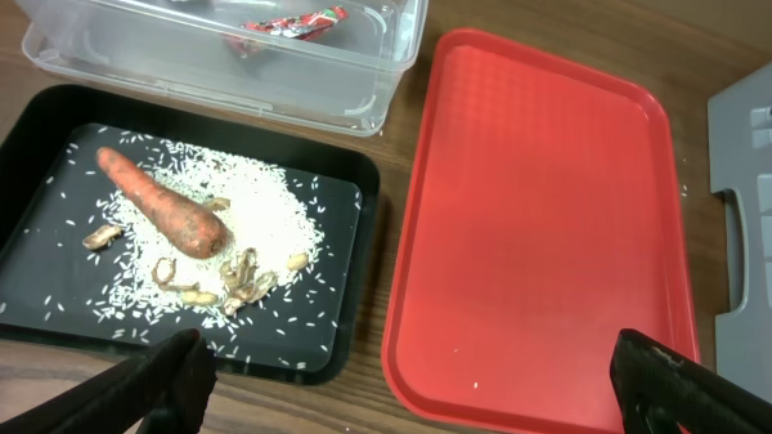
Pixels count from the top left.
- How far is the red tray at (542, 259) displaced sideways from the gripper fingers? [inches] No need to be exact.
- 5 in right, more or less.
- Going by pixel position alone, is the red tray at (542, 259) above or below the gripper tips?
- The red tray at (542, 259) appears above the gripper tips in the picture.
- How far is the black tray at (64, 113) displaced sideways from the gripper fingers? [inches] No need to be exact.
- 11 in left, more or less.
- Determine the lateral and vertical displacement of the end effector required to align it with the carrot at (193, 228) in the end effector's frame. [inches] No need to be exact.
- You'd move 6 in left and 3 in down.
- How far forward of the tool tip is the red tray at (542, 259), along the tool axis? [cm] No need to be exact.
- About 27 cm, forward only.
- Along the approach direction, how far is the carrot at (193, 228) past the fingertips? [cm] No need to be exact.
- 19 cm more.
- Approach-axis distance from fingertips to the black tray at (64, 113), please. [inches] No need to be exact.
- 10 in in the pointing direction.
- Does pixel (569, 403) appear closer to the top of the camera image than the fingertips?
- No.
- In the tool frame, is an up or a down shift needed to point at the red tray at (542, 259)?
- Move the gripper down.
